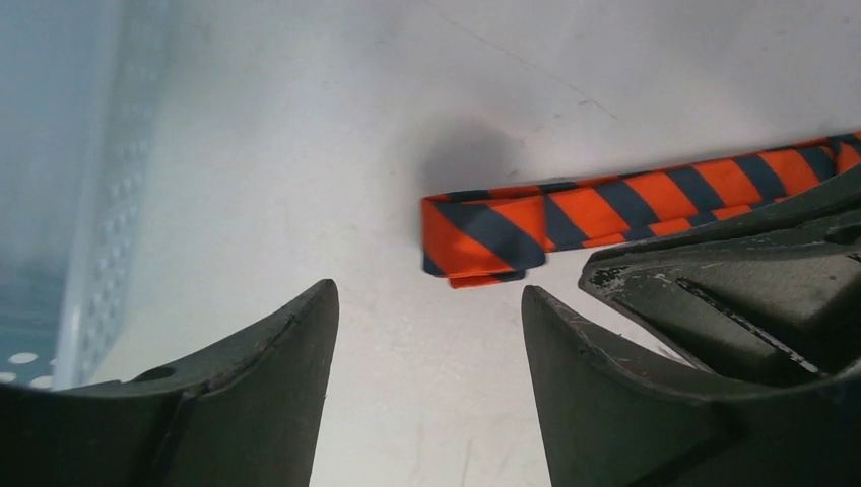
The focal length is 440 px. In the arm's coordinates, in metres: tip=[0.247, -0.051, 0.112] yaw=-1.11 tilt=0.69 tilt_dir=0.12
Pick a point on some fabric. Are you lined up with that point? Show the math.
Fabric: pixel (491, 228)
Going straight down, the gripper lands at: (377, 233)
Error right in the picture ≈ 0.051 m
Error up in the picture ≈ 0.008 m
Picture right, in the arm's axes = (cos(yaw), sin(yaw)) = (cos(-1.11), sin(-1.11)) = (0.445, -0.896)
Picture up, in the arm's axes = (-sin(yaw), cos(yaw)) = (0.896, 0.445)
Move = error right × picture right + error up × picture up = 0.051 × (0.445, -0.896) + 0.008 × (0.896, 0.445) = (0.030, -0.042) m
Goal = tip + move = (0.247, -0.051) + (0.030, -0.042) = (0.277, -0.093) m
Length of the move = √(0.030² + (-0.042)²) = 0.052 m
Lined up (within 0.02 m)? 0.052 ≥ 0.02, so no
